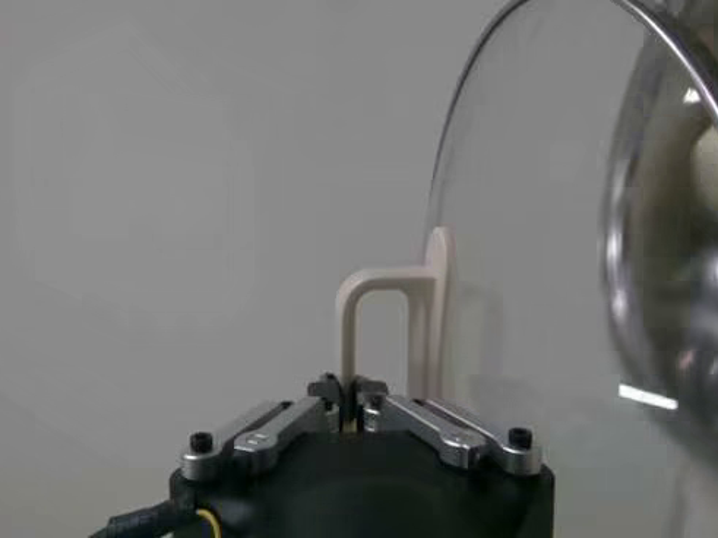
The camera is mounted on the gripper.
Range to the surface at (250,342)? Tell me briefly.
540mm, roughly.
Tell me the distance from the viewpoint to the surface at (117,499). Tell me briefly.
Somewhere near 553mm.
what is distance between the surface at (59,91) and the surface at (117,499)
Tell me briefly.
Just about 488mm.
At what distance from the camera does the surface at (59,91) appear? Tell me briefly.
I'd estimate 525mm.
what is distance of the surface at (66,446) to the camera
Tell me briefly.
The camera is 546mm from the surface at (66,446).
